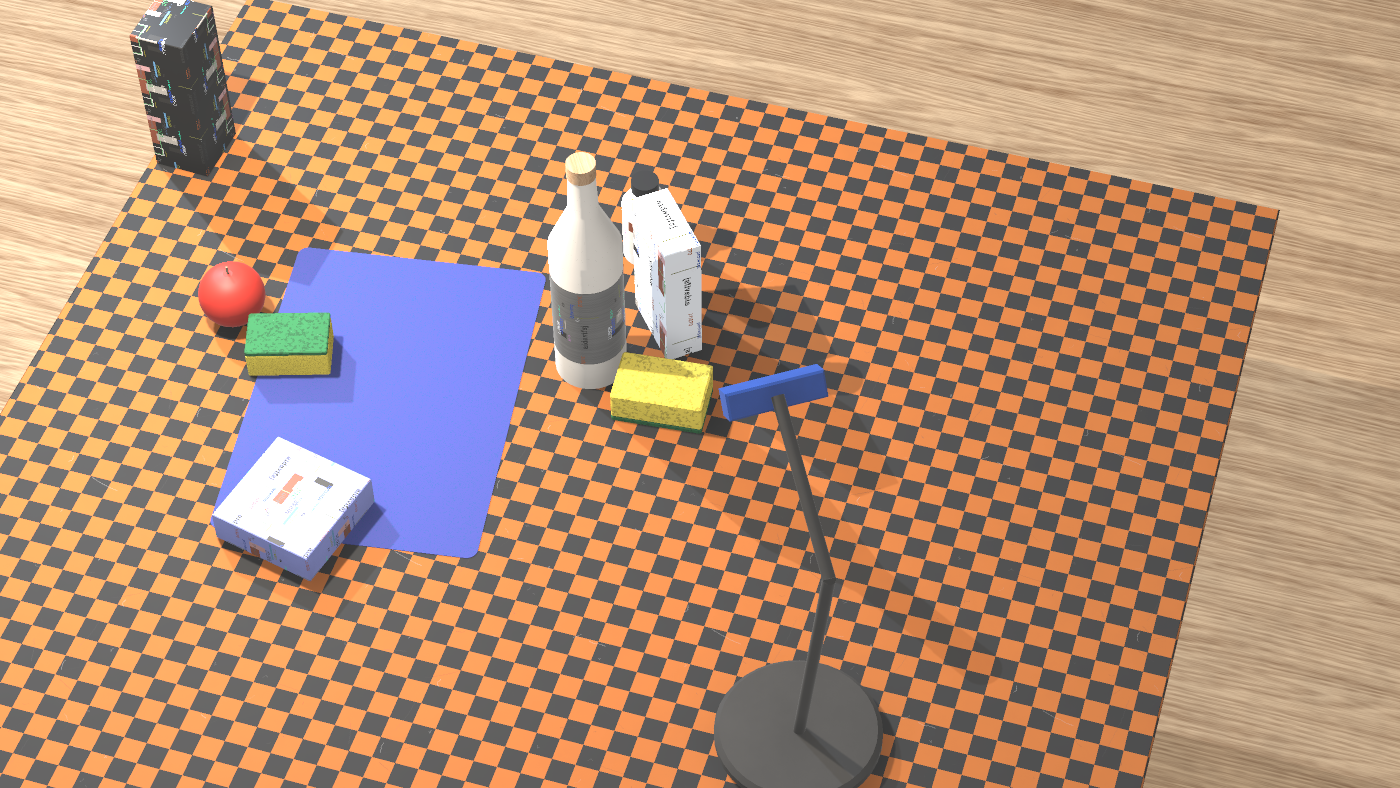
Please tell me the depth of the box at (293, 508) as seen from the camera.
=> The box at (293, 508) sits about 2.85 m away.
Please tell me the depth of point (292, 478) as seen from the camera.
=> Point (292, 478) sits about 2.88 m away.
Please tell me the depth of the sponge at (289, 344) as seen from the camera.
=> The sponge at (289, 344) sits about 2.99 m away.
Please tell me the depth of point (143, 79) as seen from the camera.
=> Point (143, 79) sits about 3.12 m away.
Please tell me the depth of point (1112, 234) as seen from the camera.
=> Point (1112, 234) sits about 3.14 m away.
Please tell me the depth of point (1253, 304) as seen from the camera.
=> Point (1253, 304) sits about 3.07 m away.
